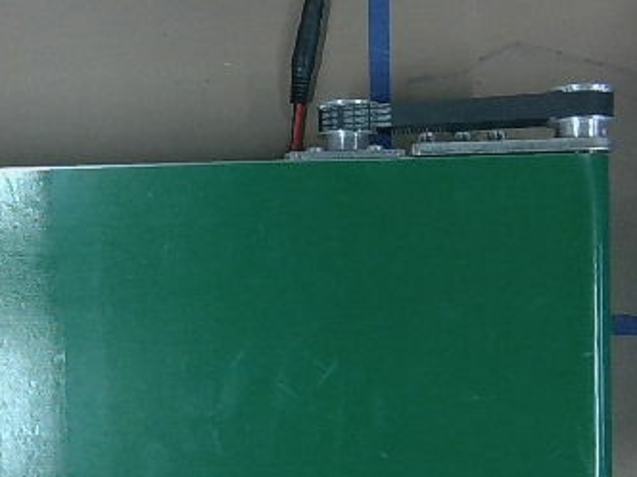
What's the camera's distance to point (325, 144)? 42.2 centimeters.
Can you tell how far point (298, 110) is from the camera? 42.1 centimeters.
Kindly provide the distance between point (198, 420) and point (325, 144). 14.4 centimeters.
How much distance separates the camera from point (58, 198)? 36.5 centimeters.
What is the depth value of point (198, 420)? 36.1 centimeters.
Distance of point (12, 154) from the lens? 43.1 centimeters.
